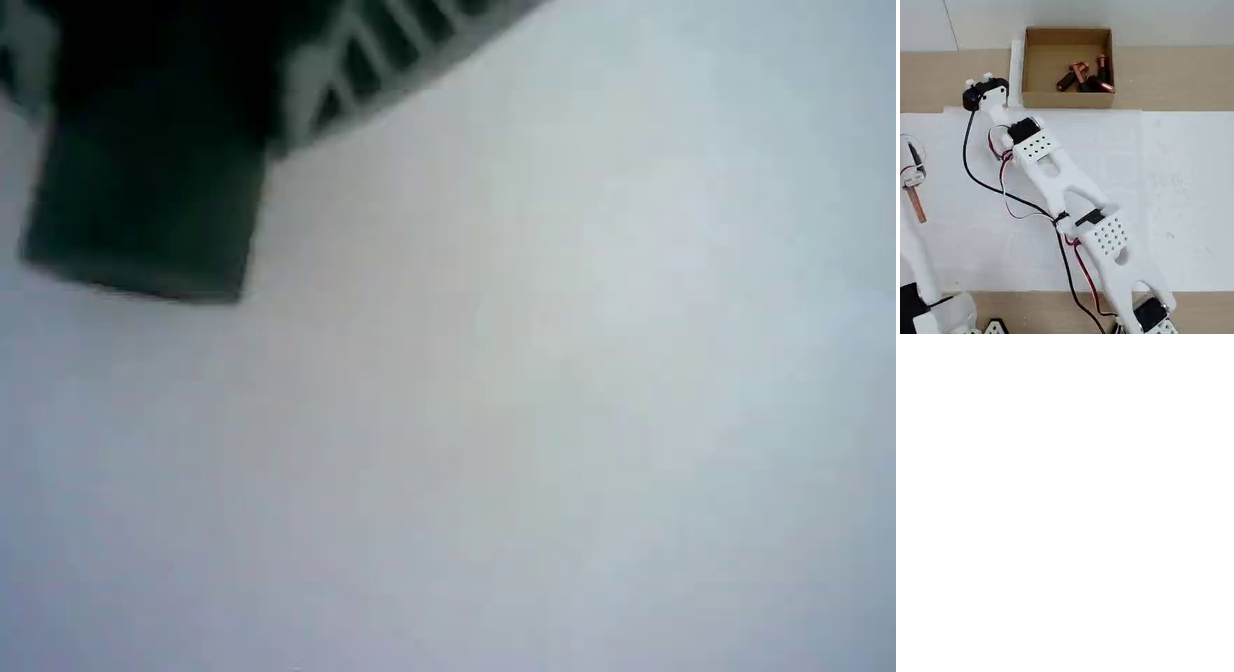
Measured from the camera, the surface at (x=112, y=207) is 97 millimeters away.
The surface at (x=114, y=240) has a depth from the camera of 97 millimeters.
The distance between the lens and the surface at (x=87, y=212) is 97 millimeters.
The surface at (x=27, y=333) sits 173 millimeters from the camera.
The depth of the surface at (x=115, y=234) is 97 millimeters.
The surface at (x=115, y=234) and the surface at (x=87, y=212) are 5 millimeters apart.
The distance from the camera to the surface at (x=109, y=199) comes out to 97 millimeters.
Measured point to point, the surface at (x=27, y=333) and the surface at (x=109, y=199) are 100 millimeters apart.
